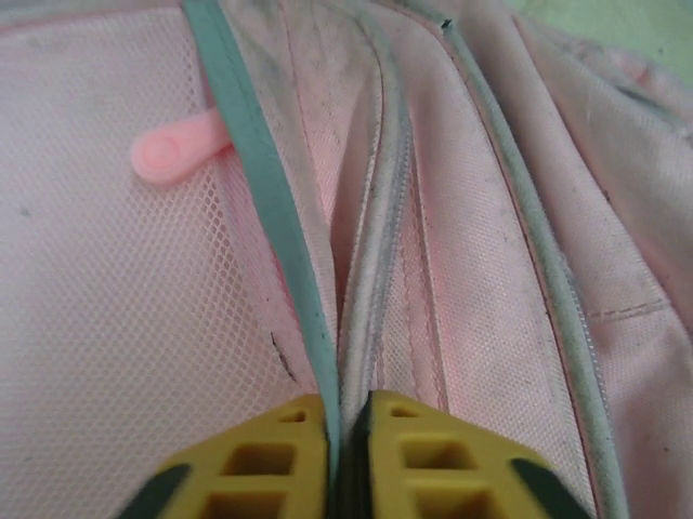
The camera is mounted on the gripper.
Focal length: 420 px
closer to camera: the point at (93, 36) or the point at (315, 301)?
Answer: the point at (315, 301)
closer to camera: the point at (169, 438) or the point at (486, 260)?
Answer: the point at (169, 438)
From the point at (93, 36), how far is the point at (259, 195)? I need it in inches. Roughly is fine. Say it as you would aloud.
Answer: four inches
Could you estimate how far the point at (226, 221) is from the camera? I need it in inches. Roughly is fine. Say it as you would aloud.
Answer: five inches
